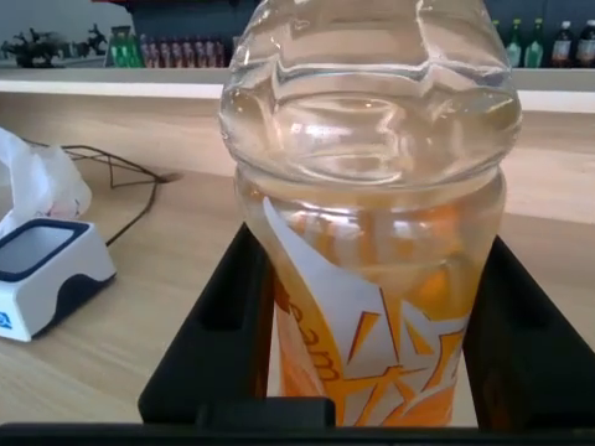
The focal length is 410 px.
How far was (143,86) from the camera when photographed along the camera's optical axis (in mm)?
613

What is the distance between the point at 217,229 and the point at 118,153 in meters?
0.433

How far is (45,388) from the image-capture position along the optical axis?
0.359 m

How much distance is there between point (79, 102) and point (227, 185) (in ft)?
1.315

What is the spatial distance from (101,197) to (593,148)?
733 millimetres

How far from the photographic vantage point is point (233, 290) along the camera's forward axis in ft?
0.301

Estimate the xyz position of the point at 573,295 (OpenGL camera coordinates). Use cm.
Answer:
(27.0, -7.1, -37.2)

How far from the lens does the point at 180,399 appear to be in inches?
2.66

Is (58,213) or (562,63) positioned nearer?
(58,213)

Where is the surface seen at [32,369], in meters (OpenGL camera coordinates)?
(-0.235, -0.131, -0.380)

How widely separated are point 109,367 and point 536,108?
479 millimetres

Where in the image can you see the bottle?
(370, 223)

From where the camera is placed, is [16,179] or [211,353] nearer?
[211,353]

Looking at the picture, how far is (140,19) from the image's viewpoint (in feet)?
7.763

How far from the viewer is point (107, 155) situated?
2.873 feet

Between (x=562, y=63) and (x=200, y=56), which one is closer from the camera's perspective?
(x=562, y=63)

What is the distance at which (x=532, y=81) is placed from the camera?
40.4 centimetres

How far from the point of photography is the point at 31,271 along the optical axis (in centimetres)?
40.2
